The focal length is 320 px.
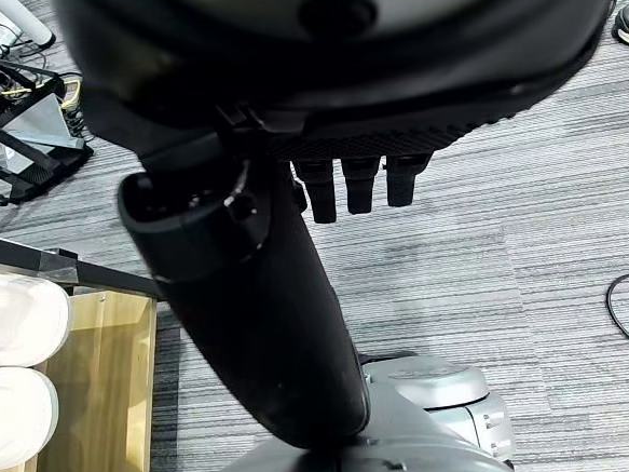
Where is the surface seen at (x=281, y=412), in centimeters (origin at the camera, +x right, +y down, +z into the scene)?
(-0.9, 4.7, 8.6)

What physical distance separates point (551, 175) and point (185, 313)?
2.317 ft

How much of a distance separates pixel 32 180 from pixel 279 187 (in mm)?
1013

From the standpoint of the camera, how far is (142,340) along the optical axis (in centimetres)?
53.7

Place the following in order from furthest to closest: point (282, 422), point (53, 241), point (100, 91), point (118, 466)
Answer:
point (53, 241)
point (118, 466)
point (282, 422)
point (100, 91)

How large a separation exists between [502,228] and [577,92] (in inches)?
12.76

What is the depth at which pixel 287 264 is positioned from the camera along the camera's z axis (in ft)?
0.227

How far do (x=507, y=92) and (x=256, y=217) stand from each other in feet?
0.153

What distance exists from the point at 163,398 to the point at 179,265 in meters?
0.671

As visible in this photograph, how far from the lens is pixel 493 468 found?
0.088 metres

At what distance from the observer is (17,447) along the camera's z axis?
0.977ft

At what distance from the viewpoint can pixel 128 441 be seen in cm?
49.0

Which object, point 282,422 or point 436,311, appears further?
point 436,311

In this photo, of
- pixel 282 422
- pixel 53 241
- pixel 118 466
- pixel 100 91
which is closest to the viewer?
pixel 100 91

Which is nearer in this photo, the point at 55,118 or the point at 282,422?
the point at 282,422

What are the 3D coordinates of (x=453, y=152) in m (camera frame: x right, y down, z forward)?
(0.276, -0.165, 0.642)

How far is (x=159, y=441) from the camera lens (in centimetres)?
58.3

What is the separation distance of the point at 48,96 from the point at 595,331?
1.211 meters

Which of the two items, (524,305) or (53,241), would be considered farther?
(53,241)

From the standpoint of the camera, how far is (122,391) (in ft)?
1.699

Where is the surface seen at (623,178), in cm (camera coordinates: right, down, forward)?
(54.4, -10.1, 55.7)

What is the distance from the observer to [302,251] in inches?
2.89

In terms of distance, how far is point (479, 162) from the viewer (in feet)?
2.049
